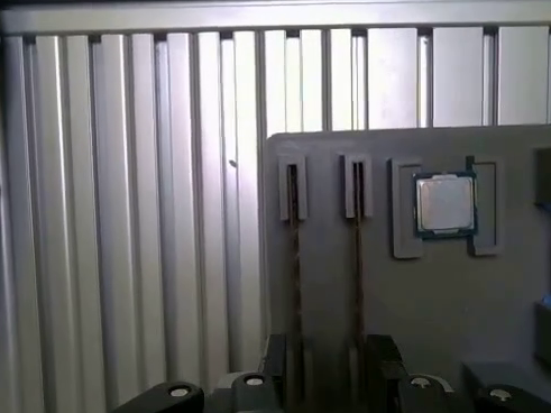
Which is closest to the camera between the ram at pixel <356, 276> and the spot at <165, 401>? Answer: The spot at <165, 401> is in front.
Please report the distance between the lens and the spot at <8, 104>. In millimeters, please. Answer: I'd estimate 274 mm.
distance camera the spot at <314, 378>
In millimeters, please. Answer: Depth: 269 mm.
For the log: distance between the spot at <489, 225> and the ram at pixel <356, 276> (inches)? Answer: roughly 3.2 in
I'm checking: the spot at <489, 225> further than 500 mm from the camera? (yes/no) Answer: No.
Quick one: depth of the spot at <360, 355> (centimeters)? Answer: I'd estimate 26.1 cm.
